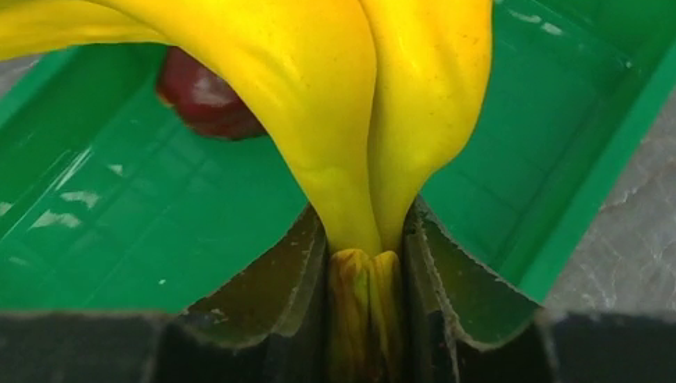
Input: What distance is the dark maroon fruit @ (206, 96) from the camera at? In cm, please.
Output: 27.8 cm
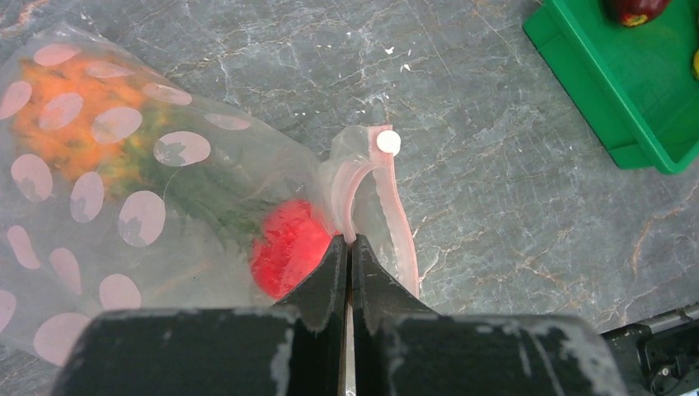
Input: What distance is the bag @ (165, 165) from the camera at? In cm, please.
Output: 27.5 cm
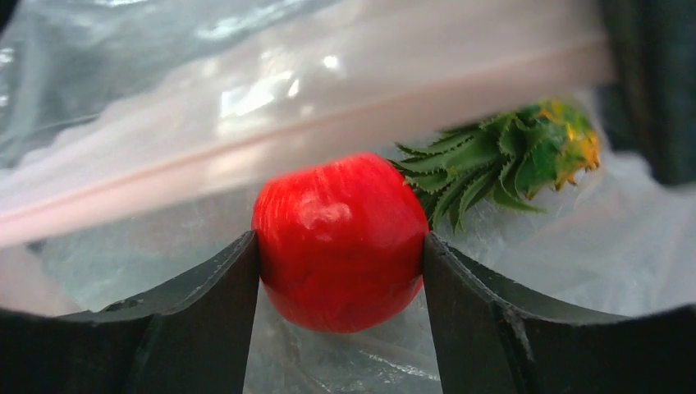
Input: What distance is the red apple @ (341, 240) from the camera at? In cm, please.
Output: 12.4 cm
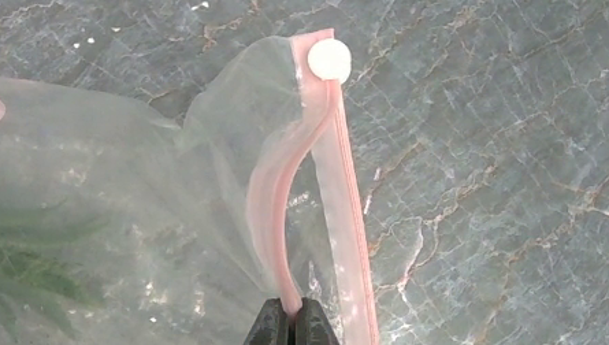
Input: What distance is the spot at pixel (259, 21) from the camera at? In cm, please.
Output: 32.1 cm
